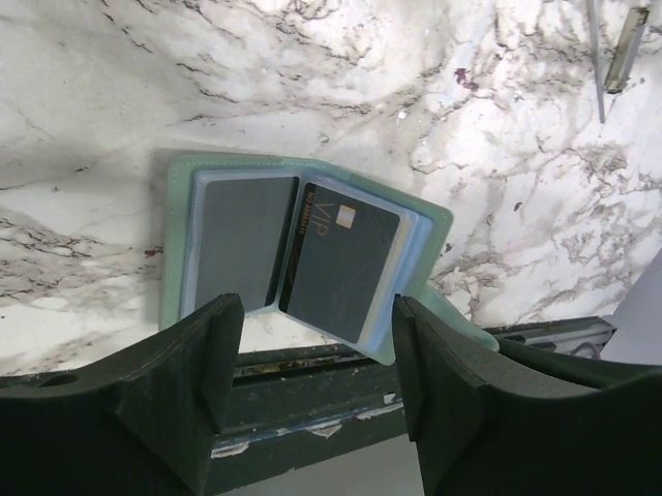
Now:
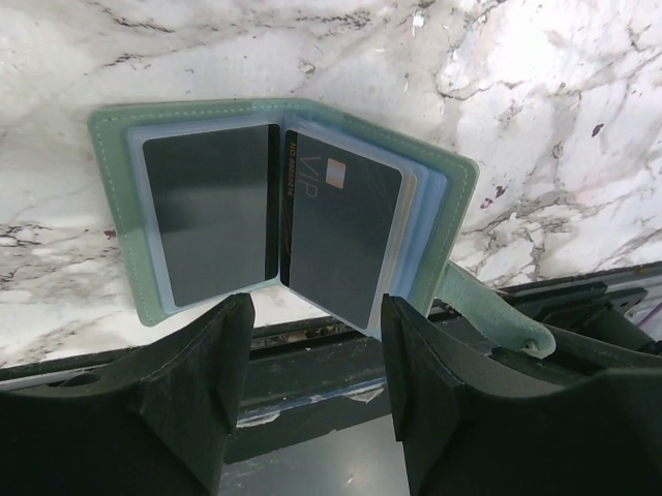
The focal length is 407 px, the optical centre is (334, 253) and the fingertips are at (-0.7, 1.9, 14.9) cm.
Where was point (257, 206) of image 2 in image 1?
[271, 241]
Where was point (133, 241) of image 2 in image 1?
[175, 260]
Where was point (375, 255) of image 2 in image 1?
[372, 281]
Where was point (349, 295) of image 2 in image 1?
[344, 315]
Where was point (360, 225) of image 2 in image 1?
[361, 257]
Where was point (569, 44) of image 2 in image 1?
[499, 143]
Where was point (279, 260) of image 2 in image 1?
[280, 290]
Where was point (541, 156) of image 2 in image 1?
[478, 222]
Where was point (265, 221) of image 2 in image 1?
[275, 254]
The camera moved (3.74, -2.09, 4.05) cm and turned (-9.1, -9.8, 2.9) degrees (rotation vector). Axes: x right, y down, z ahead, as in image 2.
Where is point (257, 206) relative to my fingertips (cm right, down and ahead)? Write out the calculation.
Same point in image 1: (271, 241)
Lens distortion: small
Corrected for the turn = (271, 241) rotated by (9.1, 9.8, -2.9) degrees = (339, 177)
Disparity in x = 339 - 257 = 82 px
Pixels from centre = 339 - 334 = 5 px
Depth = (focal length × move right - pixels from centre × move ahead) / disparity = (407 × 3.74 - 5 × 4.05) / 82 = (1522.18 - 20.25) / 82 = 1501.93 / 82 = 18.3 cm
Right of the camera = (x - centre x) × depth / focal length = (257 - 334) × 18.3 / 407 = -3.5 cm
Down from the camera = (y - centre y) × depth / focal length = (206 - 253) × 18.3 / 407 = -2.1 cm
Offset = (right, down, depth) - fingertips = (-3.5, -2.1, 18.3) - (-0.7, 1.9, 14.9) = (-2.8, -4.0, 3.4) cm
Between the fingers? no
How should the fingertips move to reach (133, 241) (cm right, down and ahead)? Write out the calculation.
Same point in image 1: (175, 260)
Lens distortion: small
Corrected for the turn = (175, 260) rotated by (9.1, 9.8, -2.9) degrees = (249, 202)
Disparity in x = 249 - 133 = 116 px
Pixels from centre = 249 - 334 = -85 px
Depth = (focal length × move right - pixels from centre × move ahead) / disparity = (407 × 3.74 - (-85) × 4.05) / 116 = (1522.18 - (-344.25)) / 116 = 1866.43 / 116 = 16.1 cm
Right of the camera = (x - centre x) × depth / focal length = (133 - 334) × 16.1 / 407 = -8.0 cm
Down from the camera = (y - centre y) × depth / focal length = (241 - 253) × 16.1 / 407 = -0.5 cm
Offset = (right, down, depth) - fingertips = (-8.0, -0.5, 16.1) - (-0.7, 1.9, 14.9) = (-7.3, -2.4, 1.2) cm
Between the fingers? no
